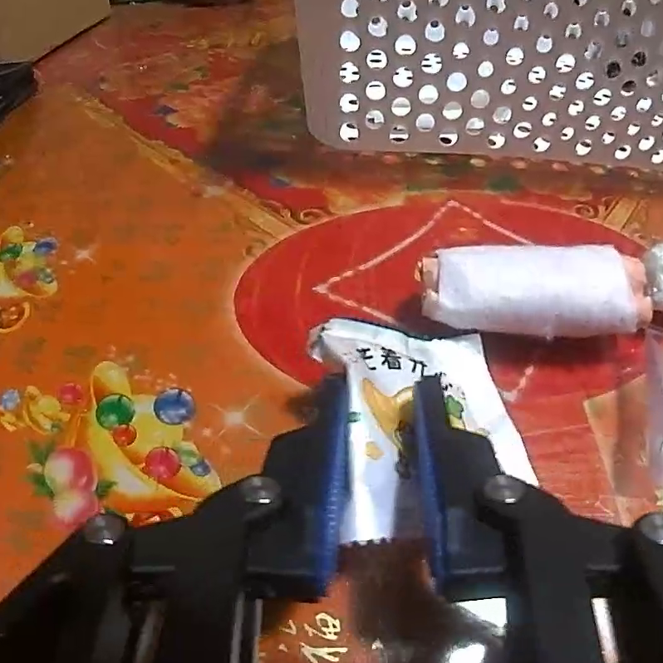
**Question:** In the image, should the white cloth at 547,292 move up or down to reach the white perforated basket at 449,27?
**Answer:** Up

**Question:** With an aperture of 7 cm, is the gripper wide enough for the white cloth at 547,292? Reply YES or NO.
**Answer:** YES

